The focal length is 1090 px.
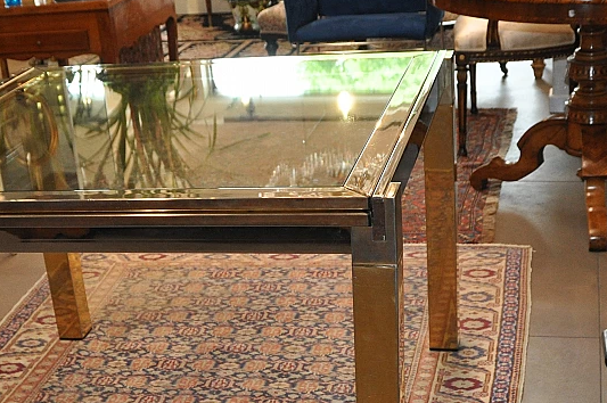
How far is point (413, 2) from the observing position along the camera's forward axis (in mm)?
5621

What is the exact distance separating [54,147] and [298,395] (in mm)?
994

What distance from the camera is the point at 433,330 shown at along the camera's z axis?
3163 millimetres

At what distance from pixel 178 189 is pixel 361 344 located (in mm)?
460

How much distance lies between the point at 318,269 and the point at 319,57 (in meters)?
0.95

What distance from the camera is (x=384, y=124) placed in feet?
7.74

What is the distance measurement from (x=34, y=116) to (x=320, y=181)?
3.39ft

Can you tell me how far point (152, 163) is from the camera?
90.7 inches

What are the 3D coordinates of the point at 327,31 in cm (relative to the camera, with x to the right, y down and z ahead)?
(12, -85, 551)

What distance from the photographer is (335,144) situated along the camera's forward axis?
7.52 feet

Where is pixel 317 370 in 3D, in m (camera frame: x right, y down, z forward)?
(0.04, 0.49, 3.10)

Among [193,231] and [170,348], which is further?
[170,348]

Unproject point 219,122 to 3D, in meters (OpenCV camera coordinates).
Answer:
(-0.20, -0.19, 2.60)

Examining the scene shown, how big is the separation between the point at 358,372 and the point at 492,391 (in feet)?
3.20

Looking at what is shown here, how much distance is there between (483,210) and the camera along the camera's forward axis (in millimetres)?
4281

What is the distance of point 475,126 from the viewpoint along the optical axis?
5.38m

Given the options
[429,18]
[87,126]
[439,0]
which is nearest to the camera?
[87,126]

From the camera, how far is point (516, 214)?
4214mm

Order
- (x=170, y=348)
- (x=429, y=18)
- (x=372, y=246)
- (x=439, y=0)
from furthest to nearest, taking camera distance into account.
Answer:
(x=429, y=18), (x=439, y=0), (x=170, y=348), (x=372, y=246)

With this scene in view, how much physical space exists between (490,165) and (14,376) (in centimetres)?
207

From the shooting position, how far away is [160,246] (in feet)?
6.85

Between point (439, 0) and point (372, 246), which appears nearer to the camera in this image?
point (372, 246)
